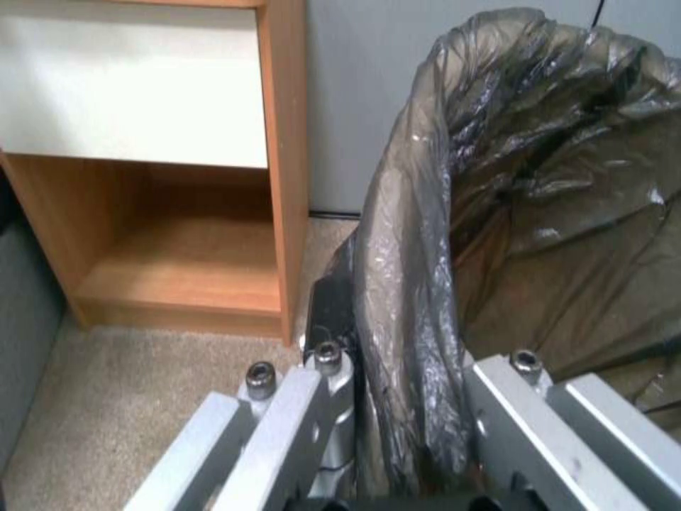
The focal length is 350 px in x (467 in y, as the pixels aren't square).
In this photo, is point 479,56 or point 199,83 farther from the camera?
point 199,83

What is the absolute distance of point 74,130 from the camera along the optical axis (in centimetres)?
43.9

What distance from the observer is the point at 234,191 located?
2.666 feet

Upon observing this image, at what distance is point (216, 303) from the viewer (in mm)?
609

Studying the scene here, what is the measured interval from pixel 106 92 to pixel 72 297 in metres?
0.339

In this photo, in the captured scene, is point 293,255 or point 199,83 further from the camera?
point 293,255

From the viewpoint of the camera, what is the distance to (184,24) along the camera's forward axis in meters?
0.370

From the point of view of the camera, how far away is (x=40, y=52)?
0.393 m

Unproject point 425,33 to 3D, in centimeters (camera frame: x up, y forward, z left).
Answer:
(30.5, 63.1, -15.4)

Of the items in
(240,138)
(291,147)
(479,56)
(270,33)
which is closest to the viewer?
(479,56)

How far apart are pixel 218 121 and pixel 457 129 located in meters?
0.343

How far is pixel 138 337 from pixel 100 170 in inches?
9.74

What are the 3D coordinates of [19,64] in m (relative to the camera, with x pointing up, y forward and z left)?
(0.168, 0.402, 0.372)

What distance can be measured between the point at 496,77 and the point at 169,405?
1.931 ft

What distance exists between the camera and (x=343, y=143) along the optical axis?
0.764 metres

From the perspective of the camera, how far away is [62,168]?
0.569m

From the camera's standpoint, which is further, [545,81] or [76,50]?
[76,50]

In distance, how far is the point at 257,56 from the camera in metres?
0.386

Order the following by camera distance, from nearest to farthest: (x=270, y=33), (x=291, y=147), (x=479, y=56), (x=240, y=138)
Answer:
1. (x=479, y=56)
2. (x=270, y=33)
3. (x=240, y=138)
4. (x=291, y=147)

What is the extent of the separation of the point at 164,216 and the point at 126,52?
397mm

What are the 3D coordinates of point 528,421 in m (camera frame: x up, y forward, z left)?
(-0.026, 0.074, -0.040)

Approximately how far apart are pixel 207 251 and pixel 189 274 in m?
0.053

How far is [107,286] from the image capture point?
0.619 m
